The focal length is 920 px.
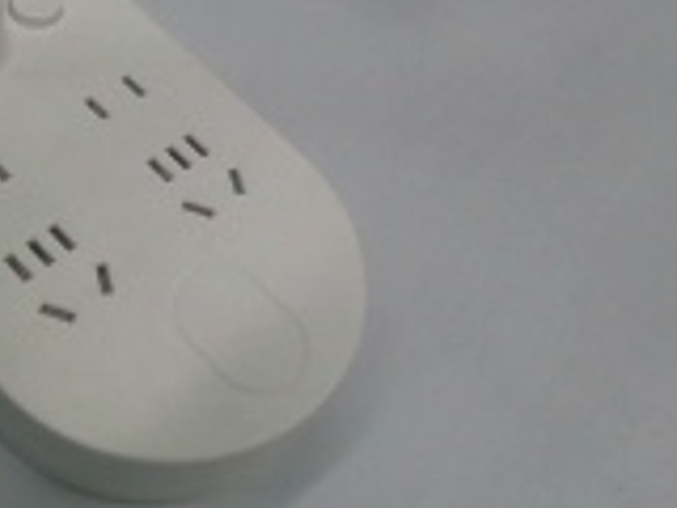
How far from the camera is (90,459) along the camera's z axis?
0.618ft

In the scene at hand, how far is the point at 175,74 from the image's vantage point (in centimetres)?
24.0

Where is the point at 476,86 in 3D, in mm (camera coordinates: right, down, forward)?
(46, -57, 318)

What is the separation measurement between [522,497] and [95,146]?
14.2cm

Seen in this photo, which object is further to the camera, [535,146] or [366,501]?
[535,146]

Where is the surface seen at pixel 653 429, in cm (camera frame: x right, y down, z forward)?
(8.7, 4.8, 27.0)

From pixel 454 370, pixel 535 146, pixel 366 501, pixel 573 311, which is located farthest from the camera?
pixel 535 146

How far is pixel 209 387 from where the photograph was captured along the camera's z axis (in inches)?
7.84

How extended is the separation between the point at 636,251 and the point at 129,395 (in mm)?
178

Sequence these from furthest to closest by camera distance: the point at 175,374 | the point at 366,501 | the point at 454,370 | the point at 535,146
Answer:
the point at 535,146, the point at 454,370, the point at 366,501, the point at 175,374

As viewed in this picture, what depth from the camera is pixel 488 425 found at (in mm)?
255

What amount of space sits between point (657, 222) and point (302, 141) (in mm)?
119

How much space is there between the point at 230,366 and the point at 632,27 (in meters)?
0.233

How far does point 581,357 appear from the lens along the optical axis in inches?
10.83

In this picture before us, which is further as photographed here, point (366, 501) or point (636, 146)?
point (636, 146)

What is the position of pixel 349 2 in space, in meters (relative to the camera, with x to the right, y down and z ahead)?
(0.003, -0.088, 0.321)

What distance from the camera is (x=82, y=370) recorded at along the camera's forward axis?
0.631ft

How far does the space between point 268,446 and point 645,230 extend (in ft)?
0.536

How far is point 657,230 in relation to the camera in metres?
0.309

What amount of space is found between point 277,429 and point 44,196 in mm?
76

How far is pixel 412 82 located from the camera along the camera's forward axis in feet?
1.019

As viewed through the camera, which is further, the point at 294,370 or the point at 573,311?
the point at 573,311

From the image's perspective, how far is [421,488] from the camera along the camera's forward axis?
240 millimetres
